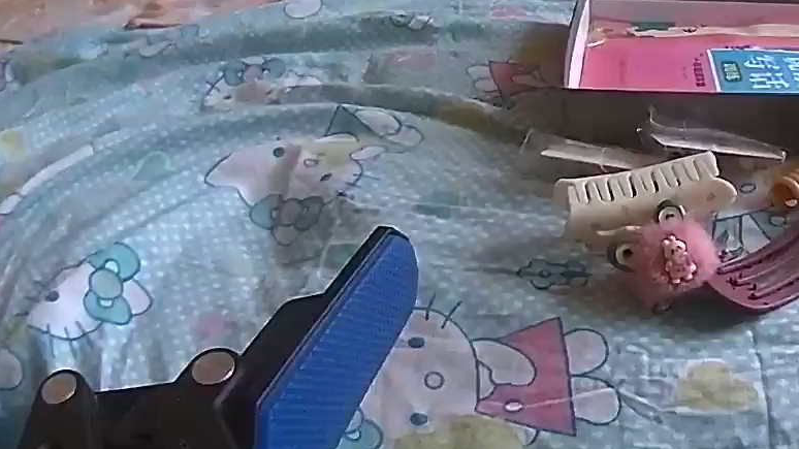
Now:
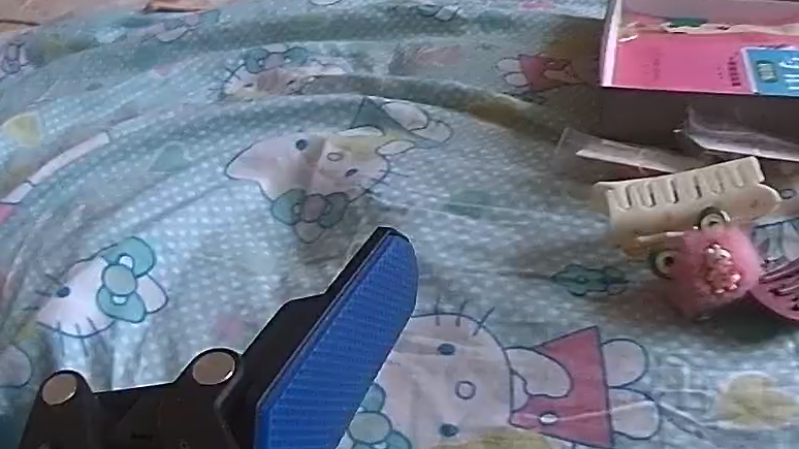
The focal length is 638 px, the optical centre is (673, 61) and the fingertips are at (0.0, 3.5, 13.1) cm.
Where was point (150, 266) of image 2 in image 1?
[135, 271]
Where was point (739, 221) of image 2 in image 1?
[696, 214]
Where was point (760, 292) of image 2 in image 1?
[717, 282]
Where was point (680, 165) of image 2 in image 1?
[640, 162]
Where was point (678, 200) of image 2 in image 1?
[636, 195]
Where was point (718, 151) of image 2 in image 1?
[678, 147]
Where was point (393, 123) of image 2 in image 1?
[366, 129]
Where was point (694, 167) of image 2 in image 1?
[652, 163]
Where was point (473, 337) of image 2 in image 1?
[441, 329]
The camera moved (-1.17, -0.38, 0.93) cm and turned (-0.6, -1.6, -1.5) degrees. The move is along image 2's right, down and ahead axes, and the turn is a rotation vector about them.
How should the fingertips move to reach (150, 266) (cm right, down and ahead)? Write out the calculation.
Match in image 1: (135, 271)
Lens distortion: significant, but it mostly cancels in the depth
Corrected for the turn = (135, 271) rotated by (0.6, 1.6, 1.5) degrees = (161, 245)
Shift in y = 245 - 266 = -21 px
Pixels from centre = 245 - 61 = 184 px
Depth = (focal length * move down - pixels from centre * move ahead) / shift = (638 * (-0.38) - 184 * 0.93) / (-21) = (-242.44 - 171.12) / (-21) = -413.56 / (-21) = 19.7 cm
Right of the camera: about -22.9 cm
Down from the camera: about 9.0 cm
From the fingertips = (right, down, depth) - fingertips = (-22.9, 9.0, 19.7) - (0.0, 3.5, 13.1) = (-22.9, 5.5, 6.6) cm
Is that point where the fingertips would close? no
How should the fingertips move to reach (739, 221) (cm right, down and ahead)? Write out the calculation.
Match in image 1: (696, 214)
Lens distortion: small
Corrected for the turn = (696, 214) rotated by (0.6, 1.6, 1.5) degrees = (710, 208)
Shift in x = 710 - 739 = -29 px
Pixels from centre = 710 - 673 = 37 px
Depth = (focal length * move right - pixels from centre * move ahead) / shift = (638 * (-1.17) - 37 * 0.93) / (-29) = (-746.46 - 34.41) / (-29) = -780.87 / (-29) = 26.9 cm
Right of the camera: about 2.9 cm
Down from the camera: about 6.9 cm
From the fingertips = (right, down, depth) - fingertips = (2.9, 6.9, 26.9) - (0.0, 3.5, 13.1) = (2.9, 3.4, 13.8) cm
Is that point where the fingertips would close? no
